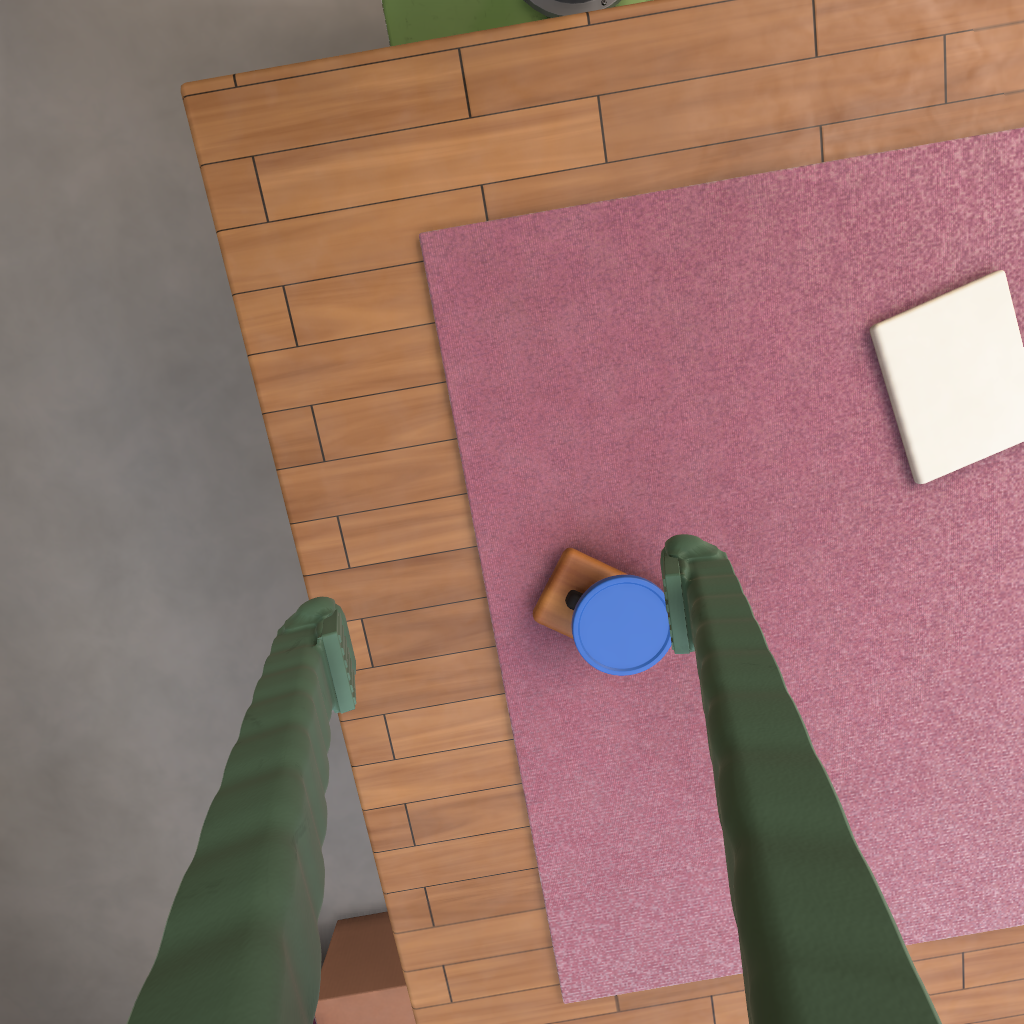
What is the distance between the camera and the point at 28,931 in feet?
4.83

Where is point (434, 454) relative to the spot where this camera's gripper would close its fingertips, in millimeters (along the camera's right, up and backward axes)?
(-81, 106, -309)

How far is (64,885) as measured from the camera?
1.45 meters

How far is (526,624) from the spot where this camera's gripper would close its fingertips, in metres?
0.35

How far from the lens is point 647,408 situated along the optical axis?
1.736 feet

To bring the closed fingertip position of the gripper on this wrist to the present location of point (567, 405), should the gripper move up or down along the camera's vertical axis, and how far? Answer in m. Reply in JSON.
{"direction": "up", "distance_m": 0.156}

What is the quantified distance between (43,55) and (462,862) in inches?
71.00

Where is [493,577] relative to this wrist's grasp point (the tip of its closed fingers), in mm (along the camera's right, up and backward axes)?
(-18, -29, -326)

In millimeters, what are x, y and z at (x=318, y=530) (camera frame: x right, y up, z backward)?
(-212, -20, -549)

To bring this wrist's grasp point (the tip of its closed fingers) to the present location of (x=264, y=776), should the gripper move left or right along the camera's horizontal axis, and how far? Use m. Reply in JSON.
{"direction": "left", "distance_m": 0.052}

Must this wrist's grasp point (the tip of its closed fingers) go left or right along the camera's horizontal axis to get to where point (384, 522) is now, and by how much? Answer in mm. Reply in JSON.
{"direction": "left", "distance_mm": 137}

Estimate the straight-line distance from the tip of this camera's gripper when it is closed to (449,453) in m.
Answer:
0.33

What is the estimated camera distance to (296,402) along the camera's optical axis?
525 millimetres

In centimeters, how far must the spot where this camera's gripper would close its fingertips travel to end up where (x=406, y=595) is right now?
35.7

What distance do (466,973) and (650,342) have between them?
0.81m

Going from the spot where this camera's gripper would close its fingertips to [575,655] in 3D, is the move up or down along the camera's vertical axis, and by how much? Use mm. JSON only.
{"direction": "down", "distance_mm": 121}

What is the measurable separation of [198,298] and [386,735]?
115.0 cm

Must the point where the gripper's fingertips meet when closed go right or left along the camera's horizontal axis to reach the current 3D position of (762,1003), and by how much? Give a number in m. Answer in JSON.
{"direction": "right", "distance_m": 0.030}

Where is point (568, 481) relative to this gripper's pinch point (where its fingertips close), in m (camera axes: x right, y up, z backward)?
(0.063, 0.077, -0.310)

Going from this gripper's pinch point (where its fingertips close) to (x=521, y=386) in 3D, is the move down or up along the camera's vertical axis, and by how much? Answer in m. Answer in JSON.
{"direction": "up", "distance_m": 0.175}
